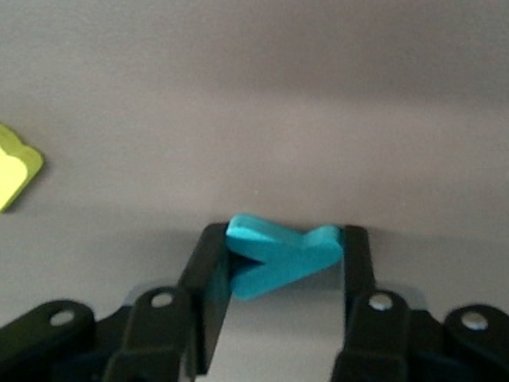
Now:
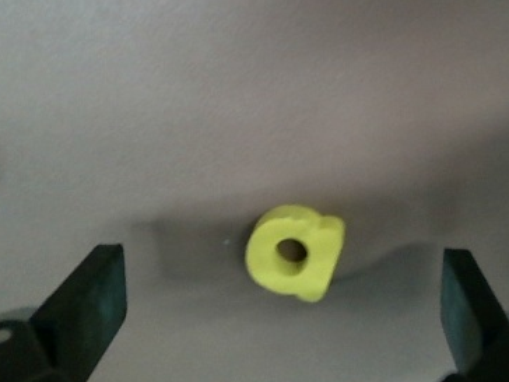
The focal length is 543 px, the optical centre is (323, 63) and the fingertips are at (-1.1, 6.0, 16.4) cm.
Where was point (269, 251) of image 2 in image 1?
out of view
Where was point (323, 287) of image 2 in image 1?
out of view
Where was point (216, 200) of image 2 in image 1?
out of view
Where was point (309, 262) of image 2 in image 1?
out of view
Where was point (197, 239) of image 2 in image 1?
out of view
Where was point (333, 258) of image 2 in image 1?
[15, 187]
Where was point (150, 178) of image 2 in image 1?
out of view
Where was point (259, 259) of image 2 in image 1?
out of view
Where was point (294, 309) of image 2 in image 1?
out of view
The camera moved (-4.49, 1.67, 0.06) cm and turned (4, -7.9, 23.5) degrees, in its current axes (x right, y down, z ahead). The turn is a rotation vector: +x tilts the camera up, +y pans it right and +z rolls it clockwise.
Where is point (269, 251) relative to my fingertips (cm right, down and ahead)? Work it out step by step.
Same point in image 1: out of view, so can't triangulate
Depth: about 15.2 cm
Right of the camera = (x - centre x) * depth / focal length = (269 - 323) * 15.2 / 543 = -1.5 cm
Down from the camera = (y - centre y) * depth / focal length = (251 - 63) * 15.2 / 543 = 5.3 cm
Offset = (right, down, depth) - fingertips = (-1.5, 5.3, 15.2) - (-1.1, 6.0, 16.4) = (-0.4, -0.7, -1.2) cm
Between the fingers? yes
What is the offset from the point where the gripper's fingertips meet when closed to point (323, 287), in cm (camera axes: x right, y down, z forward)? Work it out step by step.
Same point in image 1: out of view, so can't triangulate
Depth: about 15.3 cm
Right of the camera = (x - centre x) * depth / focal length = (323 - 323) * 15.3 / 543 = 0.0 cm
Down from the camera = (y - centre y) * depth / focal length = (287 - 63) * 15.3 / 543 = 6.3 cm
Offset = (right, down, depth) - fingertips = (0.0, 6.3, 15.3) - (-1.1, 6.0, 16.4) = (1.1, 0.3, -1.1) cm
Between the fingers? yes
